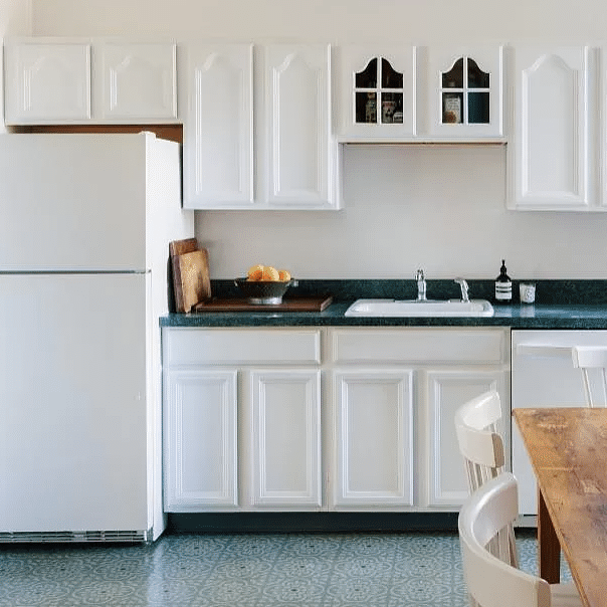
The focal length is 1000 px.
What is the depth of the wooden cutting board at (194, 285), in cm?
440.2
